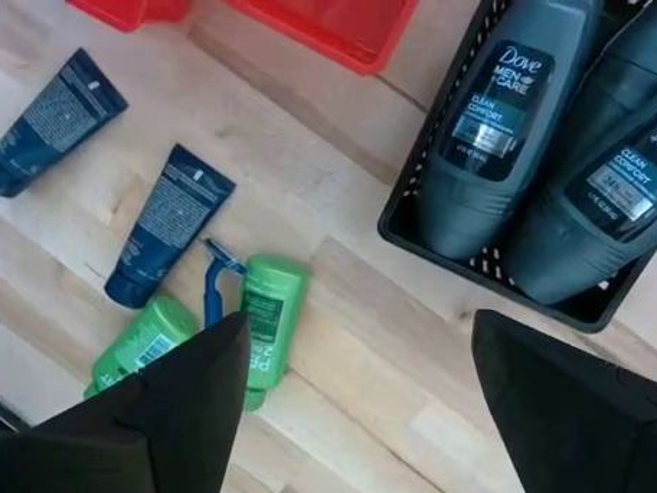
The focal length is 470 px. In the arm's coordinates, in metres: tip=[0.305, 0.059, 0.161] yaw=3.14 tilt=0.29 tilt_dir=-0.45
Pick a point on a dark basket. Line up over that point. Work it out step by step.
Dark basket: pixel (440, 242)
Going straight down, the gripper lands at: (416, 241)
Error right in the image ≈ 0.011 m
Error up in the image ≈ 0.000 m
Image right, in the arm's axes = (cos(yaw), sin(yaw)) = (cos(3.14), sin(3.14)) = (-1.000, 0.002)
Image up, in the arm's axes = (-sin(yaw), cos(yaw)) = (-0.002, -1.000)
Move = error right × image right + error up × image up = 0.011 × (-1.000, 0.002) + 0.000 × (-0.002, -1.000) = (-0.011, 0.000) m
Target = tip + move = (0.305, 0.059) + (-0.011, 0.000) = (0.294, 0.059) m
Distance to move = √((-0.011)² + 0.000²) = 0.011 m
Lined up before the move (within 0.02 m)? 0.011 < 0.02, so yes
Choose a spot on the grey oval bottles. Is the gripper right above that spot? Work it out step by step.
Grey oval bottles: pixel (503, 123)
Going straight down, the gripper lands at: (416, 241)
Error right in the image ≈ 0.033 m
Error up in the image ≈ 0.052 m
Image right, in the arm's axes = (cos(yaw), sin(yaw)) = (cos(3.14), sin(3.14)) = (-1.000, 0.002)
Image up, in the arm's axes = (-sin(yaw), cos(yaw)) = (-0.002, -1.000)
Move = error right × image right + error up × image up = 0.033 × (-1.000, 0.002) + 0.052 × (-0.002, -1.000) = (-0.033, -0.052) m
Target = tip + move = (0.305, 0.059) + (-0.033, -0.052) = (0.272, 0.007) m
Distance to move = √((-0.033)² + (-0.052)²) = 0.062 m
Lined up (within 0.02 m)? 0.062 ≥ 0.02, so no
